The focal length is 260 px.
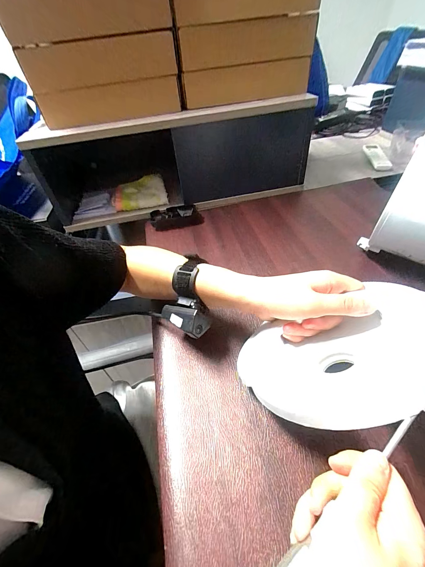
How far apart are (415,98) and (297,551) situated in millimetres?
1100

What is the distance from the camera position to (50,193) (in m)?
0.590

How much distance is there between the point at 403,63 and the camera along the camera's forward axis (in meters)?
0.761

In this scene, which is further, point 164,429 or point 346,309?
point 164,429

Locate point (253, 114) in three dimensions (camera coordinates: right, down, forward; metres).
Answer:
(0.085, -0.355, 0.543)

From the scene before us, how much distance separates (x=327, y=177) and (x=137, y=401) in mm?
776

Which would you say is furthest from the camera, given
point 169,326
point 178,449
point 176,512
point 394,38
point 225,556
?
point 394,38

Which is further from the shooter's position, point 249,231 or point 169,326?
point 249,231

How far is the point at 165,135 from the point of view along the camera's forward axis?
1.695 feet

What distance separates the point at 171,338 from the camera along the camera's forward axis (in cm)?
38.8

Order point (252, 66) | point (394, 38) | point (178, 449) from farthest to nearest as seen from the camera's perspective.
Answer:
point (394, 38) > point (252, 66) > point (178, 449)

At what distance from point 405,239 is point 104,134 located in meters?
0.565

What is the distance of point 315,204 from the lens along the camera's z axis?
62.7cm

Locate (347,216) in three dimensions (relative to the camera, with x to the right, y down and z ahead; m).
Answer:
(0.295, -0.146, 0.563)

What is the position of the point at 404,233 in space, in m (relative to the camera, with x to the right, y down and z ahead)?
(0.279, -0.072, 0.376)

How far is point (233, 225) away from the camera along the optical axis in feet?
1.959

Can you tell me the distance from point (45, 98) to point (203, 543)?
1.118 metres

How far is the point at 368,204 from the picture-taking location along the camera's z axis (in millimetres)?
563

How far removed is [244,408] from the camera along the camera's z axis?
1.026 feet

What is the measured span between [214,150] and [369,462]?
24.72 inches

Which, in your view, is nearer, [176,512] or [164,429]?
[176,512]

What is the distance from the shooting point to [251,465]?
0.891 ft

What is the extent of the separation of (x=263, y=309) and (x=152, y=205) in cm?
48.0
